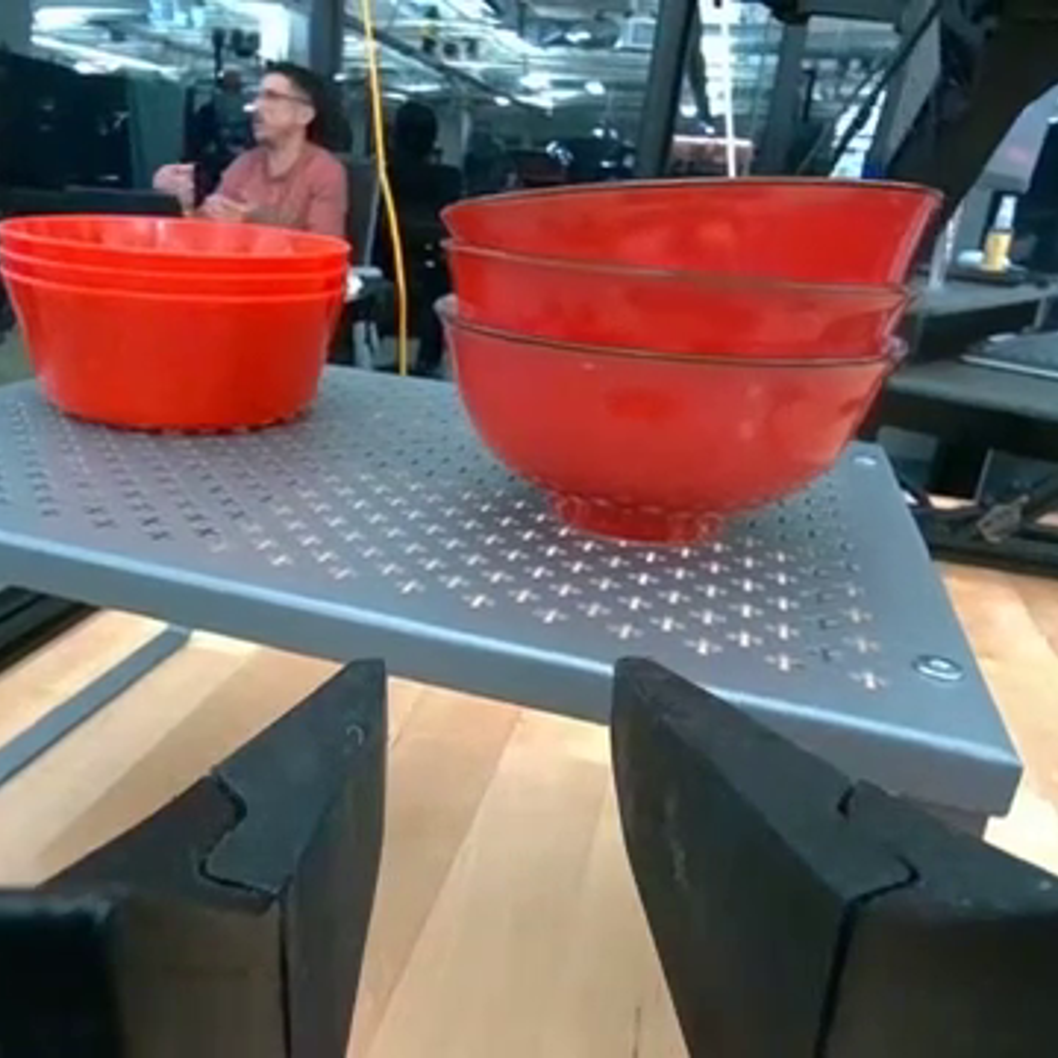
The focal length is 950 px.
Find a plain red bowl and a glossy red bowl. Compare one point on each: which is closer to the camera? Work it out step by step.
Plain red bowl: pixel (774, 230), depth ≈ 19.7 cm
Glossy red bowl: pixel (30, 265), depth ≈ 30.3 cm
Comparison: 19.7 < 30.3
Closer to the camera: plain red bowl
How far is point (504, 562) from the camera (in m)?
0.233
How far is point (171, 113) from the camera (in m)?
3.457
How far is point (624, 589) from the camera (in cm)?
22.4
